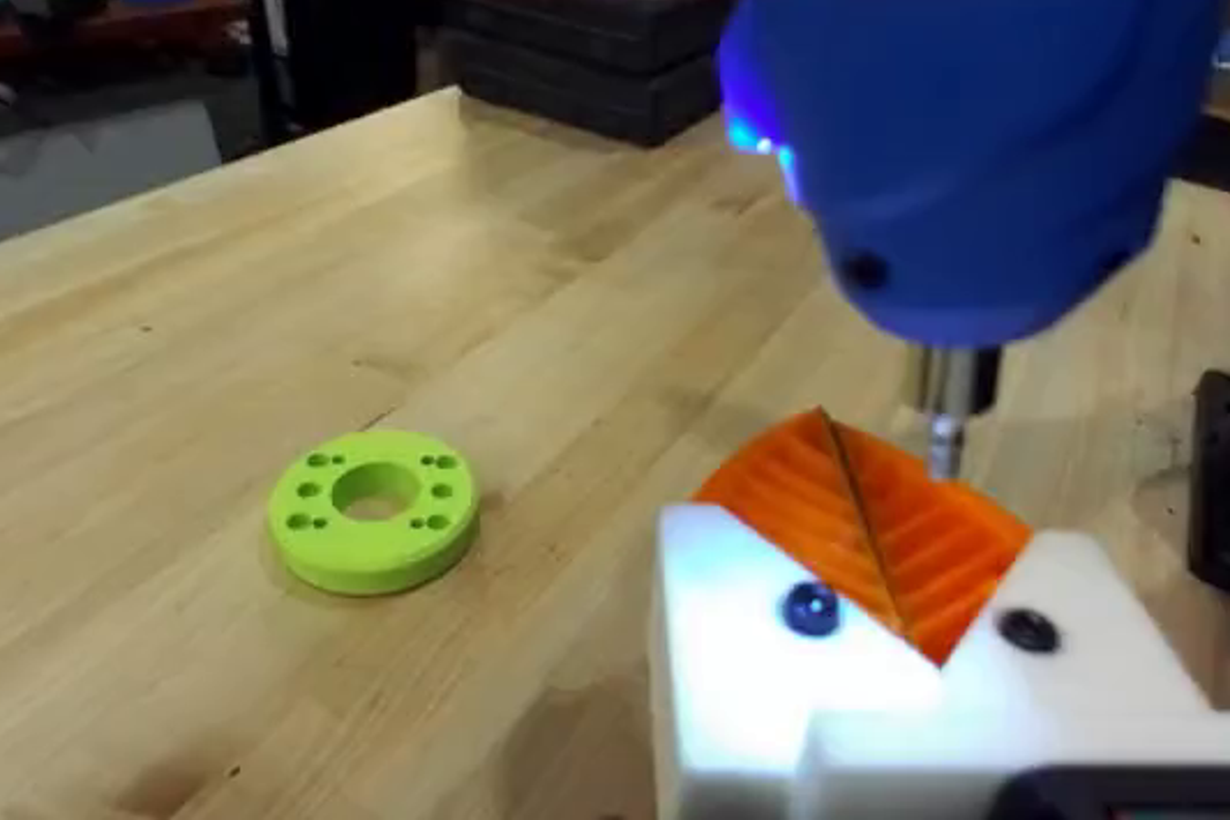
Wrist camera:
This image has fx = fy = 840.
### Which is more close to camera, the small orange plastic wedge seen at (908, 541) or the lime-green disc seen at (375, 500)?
The small orange plastic wedge.

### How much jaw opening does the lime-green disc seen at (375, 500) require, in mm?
~87 millimeters.

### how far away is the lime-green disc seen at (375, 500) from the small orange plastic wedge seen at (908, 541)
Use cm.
~30.2 centimeters.

